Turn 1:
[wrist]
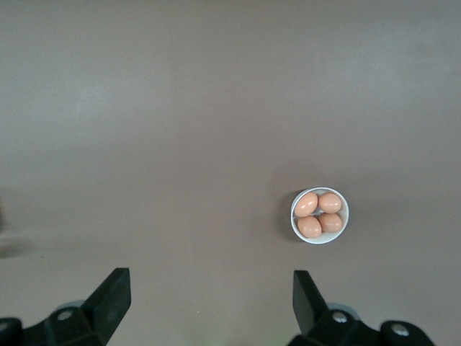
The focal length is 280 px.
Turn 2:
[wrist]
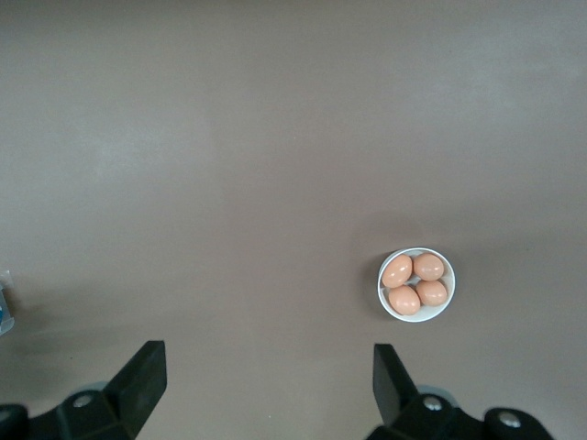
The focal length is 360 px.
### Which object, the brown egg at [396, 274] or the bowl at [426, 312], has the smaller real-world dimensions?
brown egg

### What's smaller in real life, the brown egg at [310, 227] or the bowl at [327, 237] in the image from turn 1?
brown egg

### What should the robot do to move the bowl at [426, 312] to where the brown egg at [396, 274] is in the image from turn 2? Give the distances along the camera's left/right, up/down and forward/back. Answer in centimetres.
left: 5.2, up: 6.2, back: 1.5

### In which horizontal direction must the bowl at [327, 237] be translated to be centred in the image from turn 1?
left

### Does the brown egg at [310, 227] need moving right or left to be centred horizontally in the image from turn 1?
left

